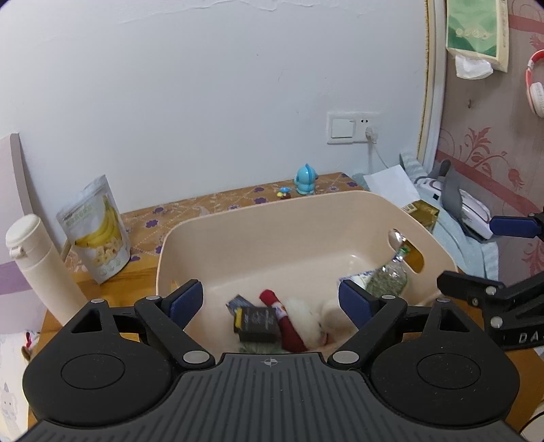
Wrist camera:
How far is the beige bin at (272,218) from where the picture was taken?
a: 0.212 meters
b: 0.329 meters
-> b
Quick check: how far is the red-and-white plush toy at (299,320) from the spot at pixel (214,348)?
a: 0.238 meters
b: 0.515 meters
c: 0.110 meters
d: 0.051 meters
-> c
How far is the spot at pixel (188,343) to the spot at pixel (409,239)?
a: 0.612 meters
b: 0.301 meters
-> b
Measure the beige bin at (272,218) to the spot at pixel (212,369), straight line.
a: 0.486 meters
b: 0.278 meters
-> b
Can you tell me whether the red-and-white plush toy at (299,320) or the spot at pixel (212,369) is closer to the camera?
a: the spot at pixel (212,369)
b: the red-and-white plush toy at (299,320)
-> a
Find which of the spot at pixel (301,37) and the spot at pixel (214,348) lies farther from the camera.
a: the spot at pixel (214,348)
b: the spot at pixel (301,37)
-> b
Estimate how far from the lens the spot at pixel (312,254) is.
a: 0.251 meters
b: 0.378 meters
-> b
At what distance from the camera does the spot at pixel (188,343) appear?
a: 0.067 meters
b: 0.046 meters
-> a
